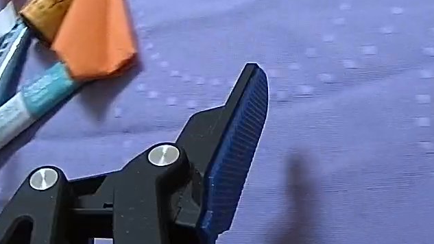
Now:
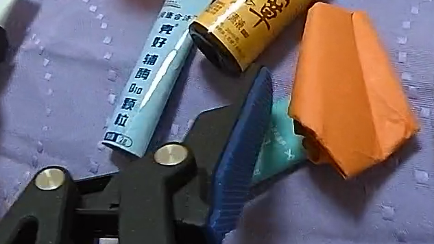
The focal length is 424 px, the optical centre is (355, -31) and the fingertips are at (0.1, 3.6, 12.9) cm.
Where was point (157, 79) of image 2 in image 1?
[7, 58]
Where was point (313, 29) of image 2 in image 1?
[78, 1]
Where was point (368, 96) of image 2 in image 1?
[107, 39]
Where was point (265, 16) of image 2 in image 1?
[58, 2]
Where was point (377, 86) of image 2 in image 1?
[115, 32]
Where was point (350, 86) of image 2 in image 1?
[91, 29]
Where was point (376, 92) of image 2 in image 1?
[113, 36]
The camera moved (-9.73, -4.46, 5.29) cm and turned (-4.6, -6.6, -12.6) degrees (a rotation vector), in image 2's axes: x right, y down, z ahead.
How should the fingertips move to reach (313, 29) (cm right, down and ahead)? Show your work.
Match in image 1: (78, 1)
Lens distortion: too large to triangulate
Depth ≈ 13.0 cm
Right of the camera = (x − centre x) × depth / focal length = (313 − 355) × 13.0 / 424 = -1.3 cm
Down from the camera = (y − centre y) × depth / focal length = (29 − (-31)) × 13.0 / 424 = 1.8 cm
From the fingertips = (right, down, depth) − fingertips = (-1.3, 1.8, 13.0) − (0.1, 3.6, 12.9) = (-1.4, -1.8, 0.1) cm
Between the fingers? maybe
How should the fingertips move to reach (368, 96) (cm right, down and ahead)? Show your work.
Match in image 1: (107, 39)
Lens distortion: too large to triangulate
Depth ≈ 12.0 cm
Right of the camera = (x − centre x) × depth / focal length = (368 − 355) × 12.0 / 424 = 0.4 cm
Down from the camera = (y − centre y) × depth / focal length = (96 − (-31)) × 12.0 / 424 = 3.6 cm
From the fingertips = (right, down, depth) − fingertips = (0.4, 3.6, 12.0) − (0.1, 3.6, 12.9) = (0.3, 0.0, -0.9) cm
Between the fingers? yes
